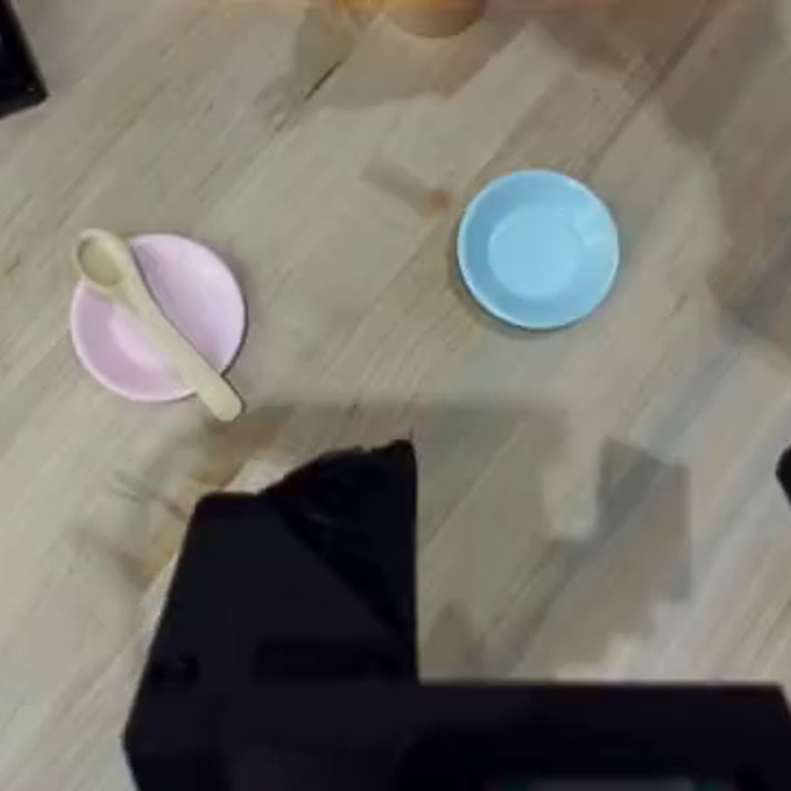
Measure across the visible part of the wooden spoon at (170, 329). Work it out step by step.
Real size ≈ 10.9 cm
Opposite edges: (80, 236), (242, 404)
Size in the image = √((242 - 80)² + (404 - 236)²) = 233 px
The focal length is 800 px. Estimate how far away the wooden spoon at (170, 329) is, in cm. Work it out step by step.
Distance = focal length · real size / size in the image = 800 · 10.9 / 233 = 37.4 cm
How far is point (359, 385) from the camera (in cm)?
38.6
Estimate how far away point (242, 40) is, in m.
0.402
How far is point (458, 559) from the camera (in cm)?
38.0
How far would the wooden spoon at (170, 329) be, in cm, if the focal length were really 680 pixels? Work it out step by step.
Distance = focal length · real size / size in the image = 680 · 10.9 / 233 = 31.8 cm
